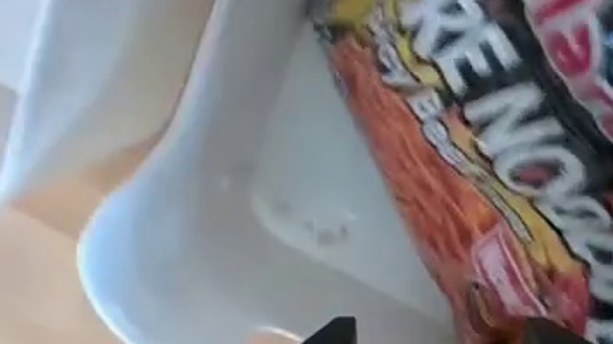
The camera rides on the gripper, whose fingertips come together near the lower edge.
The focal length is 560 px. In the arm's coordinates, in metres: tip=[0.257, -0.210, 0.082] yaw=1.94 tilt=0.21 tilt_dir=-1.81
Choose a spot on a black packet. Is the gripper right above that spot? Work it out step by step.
Black packet: pixel (588, 193)
Going straight down, the gripper lands at: (454, 281)
Error right in the image ≈ 0.030 m
Error up in the image ≈ 0.027 m
Image right, in the arm's axes = (cos(yaw), sin(yaw)) = (cos(1.94), sin(1.94)) = (-0.361, 0.933)
Image up, in the arm's axes = (-sin(yaw), cos(yaw)) = (-0.933, -0.361)
Move = error right × image right + error up × image up = 0.030 × (-0.361, 0.933) + 0.027 × (-0.933, -0.361) = (-0.036, 0.018) m
New position = tip + move = (0.257, -0.210) + (-0.036, 0.018) = (0.221, -0.192) m
Length of the move = √((-0.036)² + 0.018²) = 0.040 m
Lined up (within 0.02 m)? 0.040 ≥ 0.02, so no
